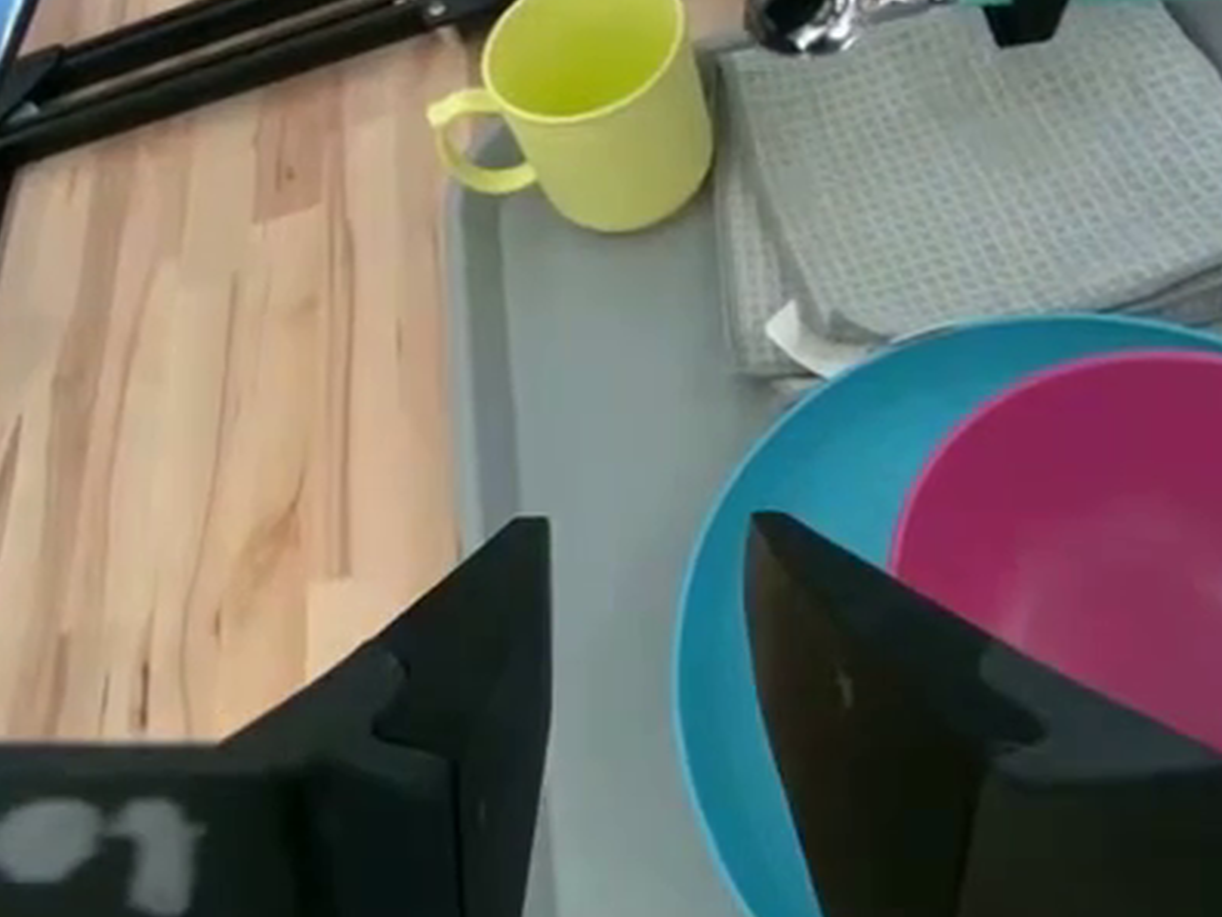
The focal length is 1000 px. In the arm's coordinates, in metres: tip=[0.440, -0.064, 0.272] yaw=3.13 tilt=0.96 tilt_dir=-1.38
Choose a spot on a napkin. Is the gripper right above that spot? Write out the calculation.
Napkin: pixel (992, 189)
Spot straight below the gripper: (834, 876)
Error right in the picture ≈ 0.103 m
Error up in the picture ≈ 0.250 m
Picture right, in the arm's axes = (cos(yaw), sin(yaw)) = (cos(3.13), sin(3.13)) = (-1.000, 0.012)
Picture up, in the arm's axes = (-sin(yaw), cos(yaw)) = (-0.012, -1.000)
Move = error right * picture right + error up * picture up = 0.103 * (-1.000, 0.012) + 0.250 * (-0.012, -1.000) = (-0.106, -0.249) m
Target = tip + move = (0.440, -0.064) + (-0.106, -0.249) = (0.334, -0.313) m
Length of the move = sqrt((-0.106)^2 + (-0.249)^2) = 0.271 m
Lined up (within 0.02 m)? 0.271 >= 0.02, so no
